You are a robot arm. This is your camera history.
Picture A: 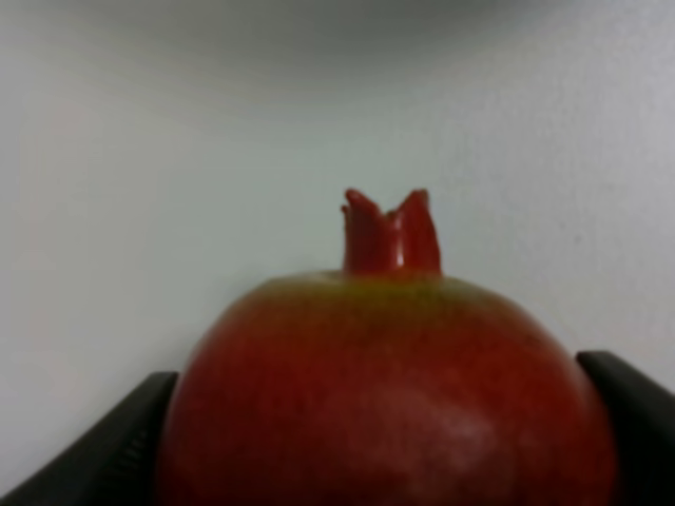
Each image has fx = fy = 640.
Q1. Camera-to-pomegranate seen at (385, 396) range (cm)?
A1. Estimated at 8.2 cm.

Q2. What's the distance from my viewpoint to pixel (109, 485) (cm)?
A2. The depth is 10.6 cm.

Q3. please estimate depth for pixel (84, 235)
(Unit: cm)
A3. I'd say 14.6 cm.

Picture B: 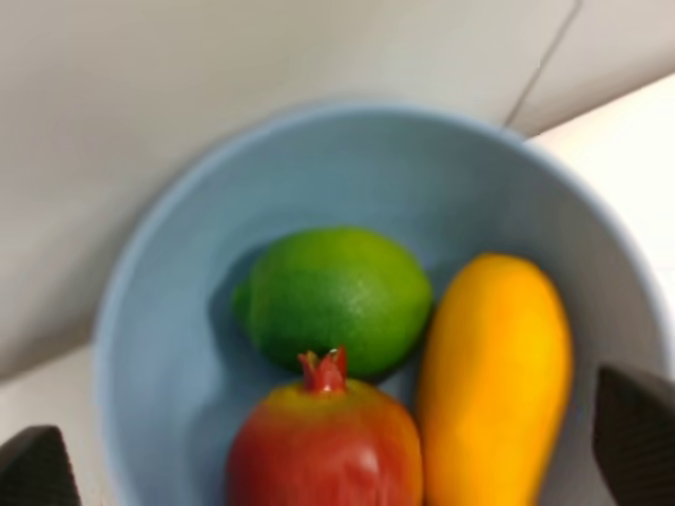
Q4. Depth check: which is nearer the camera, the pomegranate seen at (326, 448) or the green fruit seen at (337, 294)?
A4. The pomegranate, it seems.

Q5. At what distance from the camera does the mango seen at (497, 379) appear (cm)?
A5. Depth: 24.0 cm.

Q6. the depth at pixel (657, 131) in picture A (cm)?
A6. 14.0 cm, roughly.

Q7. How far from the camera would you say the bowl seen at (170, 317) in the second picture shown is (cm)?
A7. 25.9 cm, roughly.

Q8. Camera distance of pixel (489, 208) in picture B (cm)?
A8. Looks like 29.1 cm.

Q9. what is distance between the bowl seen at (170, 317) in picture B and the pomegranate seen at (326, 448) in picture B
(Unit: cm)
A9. The distance is about 9.1 cm.

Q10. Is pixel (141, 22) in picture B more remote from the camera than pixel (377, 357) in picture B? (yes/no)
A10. No.

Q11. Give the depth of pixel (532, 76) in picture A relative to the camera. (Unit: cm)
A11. The depth is 14.3 cm.

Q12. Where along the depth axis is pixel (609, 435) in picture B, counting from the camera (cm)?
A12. It's roughly 11.5 cm from the lens.

